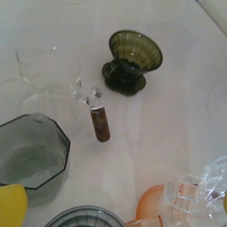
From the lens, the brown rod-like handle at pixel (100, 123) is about 280 mm away.
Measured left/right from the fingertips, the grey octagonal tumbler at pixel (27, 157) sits 143 mm left.
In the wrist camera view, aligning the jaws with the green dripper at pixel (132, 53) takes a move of 16 mm right and 21 mm up.
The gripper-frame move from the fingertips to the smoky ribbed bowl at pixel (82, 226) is 47 mm left, 130 mm down and 78 mm forward.
